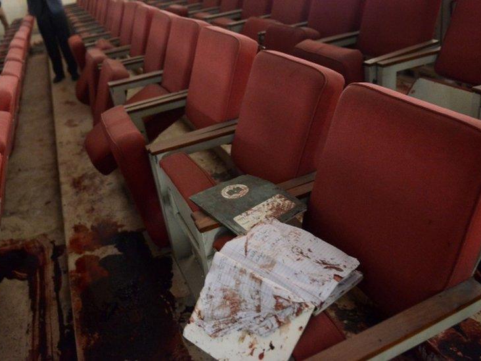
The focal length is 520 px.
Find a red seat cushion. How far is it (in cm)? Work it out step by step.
Position in the image: (407, 191)
Edges: (403, 95), (411, 306)
Size in the image = sqrt((411 - 403)^2 + (306 - 95)^2) = 211 px
Physical size ≈ 47.4 cm
Depth = focal length * physical size / size in the image = 520 * 47.4 / 211 = 116.8 cm
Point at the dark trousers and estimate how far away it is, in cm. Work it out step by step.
Position in the image: (56, 41)
Edges: (45, 9), (71, 74)
Size in the image = sqrt((71 - 45)^2 + (74 - 9)^2) = 70 px
Physical size ≈ 65.2 cm
Depth = focal length * physical size / size in the image = 520 * 65.2 / 70 = 484.3 cm
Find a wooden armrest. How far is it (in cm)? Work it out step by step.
Position in the image: (288, 185)
Edges: (195, 223), (315, 179)
Size in the image = sqrt((315 - 195)^2 + (223 - 179)^2) = 128 px
Physical size ≈ 36.0 cm
Depth = focal length * physical size / size in the image = 520 * 36.0 / 128 = 146.2 cm
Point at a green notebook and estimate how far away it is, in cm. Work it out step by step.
Position in the image: (247, 203)
Edges: (190, 198), (306, 206)
Size in the image = sqrt((306 - 190)^2 + (206 - 198)^2) = 116 px
Physical size ≈ 32.0 cm
Depth = focal length * physical size / size in the image = 520 * 32.0 / 116 = 143.4 cm
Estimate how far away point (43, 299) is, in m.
2.02
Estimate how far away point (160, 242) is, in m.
2.08
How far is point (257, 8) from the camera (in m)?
3.96
